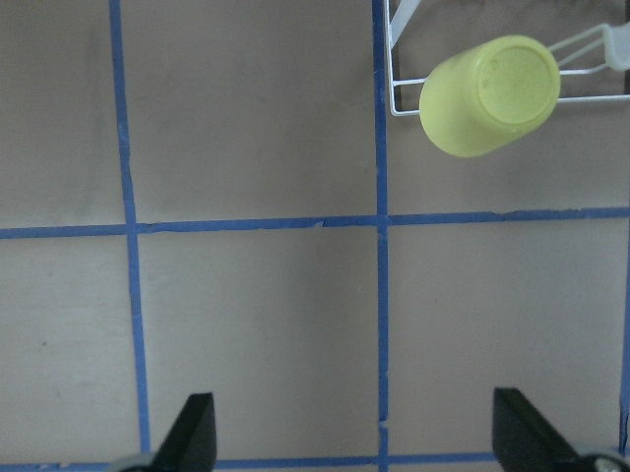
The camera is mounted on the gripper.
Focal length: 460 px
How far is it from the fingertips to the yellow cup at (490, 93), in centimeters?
19.6 cm.
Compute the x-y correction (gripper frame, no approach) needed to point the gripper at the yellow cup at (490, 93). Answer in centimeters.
8.8 cm right, then 12.8 cm up.
